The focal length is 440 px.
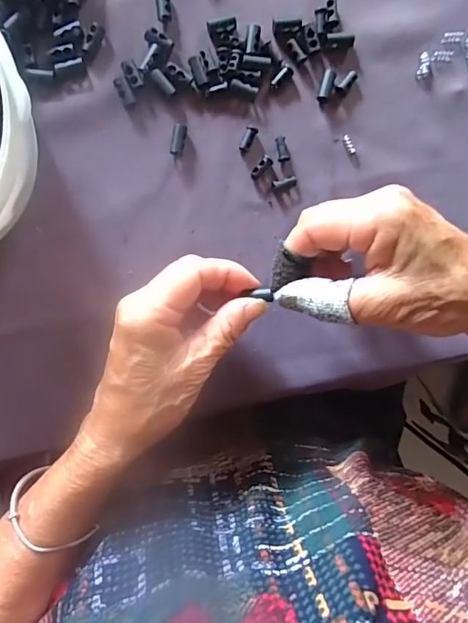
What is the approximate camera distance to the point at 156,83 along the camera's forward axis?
278 mm

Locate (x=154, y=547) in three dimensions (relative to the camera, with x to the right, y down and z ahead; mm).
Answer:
(-45, 131, 247)

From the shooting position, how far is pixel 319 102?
0.298 meters

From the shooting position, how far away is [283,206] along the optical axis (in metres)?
0.302

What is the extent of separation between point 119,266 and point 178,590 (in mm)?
189

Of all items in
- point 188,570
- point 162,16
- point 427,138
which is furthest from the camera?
point 427,138

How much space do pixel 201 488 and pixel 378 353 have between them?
0.155m

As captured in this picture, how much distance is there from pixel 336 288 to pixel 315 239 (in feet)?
0.089

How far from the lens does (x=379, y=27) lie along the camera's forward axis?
29.6 cm

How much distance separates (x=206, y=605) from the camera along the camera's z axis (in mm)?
210

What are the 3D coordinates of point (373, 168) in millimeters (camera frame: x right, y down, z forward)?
(95, -98, 309)

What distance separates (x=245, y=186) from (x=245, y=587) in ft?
0.763

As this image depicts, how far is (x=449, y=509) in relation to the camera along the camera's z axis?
305 mm

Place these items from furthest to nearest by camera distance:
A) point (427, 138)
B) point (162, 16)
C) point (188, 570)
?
point (427, 138) → point (162, 16) → point (188, 570)

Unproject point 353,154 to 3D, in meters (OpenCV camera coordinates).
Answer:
(0.080, -0.107, 0.305)

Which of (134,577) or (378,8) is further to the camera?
(378,8)

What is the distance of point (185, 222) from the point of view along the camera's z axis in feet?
0.963

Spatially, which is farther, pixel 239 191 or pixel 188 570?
pixel 239 191

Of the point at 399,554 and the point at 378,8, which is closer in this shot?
the point at 399,554

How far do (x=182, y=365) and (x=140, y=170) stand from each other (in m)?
0.137

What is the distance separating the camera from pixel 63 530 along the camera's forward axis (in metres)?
0.248

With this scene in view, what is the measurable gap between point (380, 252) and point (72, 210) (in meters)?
0.191

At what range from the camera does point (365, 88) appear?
0.990ft
